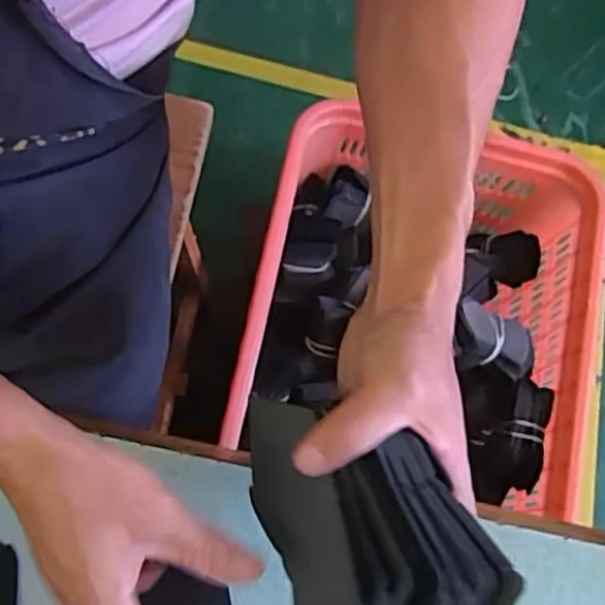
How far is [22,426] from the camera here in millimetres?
272

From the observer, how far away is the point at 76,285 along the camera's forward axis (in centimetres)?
42.6

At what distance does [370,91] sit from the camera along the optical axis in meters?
0.40

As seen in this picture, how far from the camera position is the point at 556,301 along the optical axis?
1153 mm

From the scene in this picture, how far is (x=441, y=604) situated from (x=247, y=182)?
124.1 centimetres

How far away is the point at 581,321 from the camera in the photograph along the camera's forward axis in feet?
3.51

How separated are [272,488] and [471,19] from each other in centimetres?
24.9

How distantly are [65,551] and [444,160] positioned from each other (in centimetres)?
26.5

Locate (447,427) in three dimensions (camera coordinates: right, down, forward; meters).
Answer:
(0.068, 0.065, 0.346)

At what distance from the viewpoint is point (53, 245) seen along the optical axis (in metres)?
0.40

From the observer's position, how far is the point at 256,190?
4.788ft

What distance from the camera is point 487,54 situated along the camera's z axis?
37.8cm

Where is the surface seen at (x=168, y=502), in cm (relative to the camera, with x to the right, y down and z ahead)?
(-6.1, 9.1, 29.0)

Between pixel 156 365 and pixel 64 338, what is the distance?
0.369ft

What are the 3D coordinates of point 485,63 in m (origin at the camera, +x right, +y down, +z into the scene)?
(0.082, -0.111, 0.379)

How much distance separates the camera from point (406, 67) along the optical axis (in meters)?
0.38
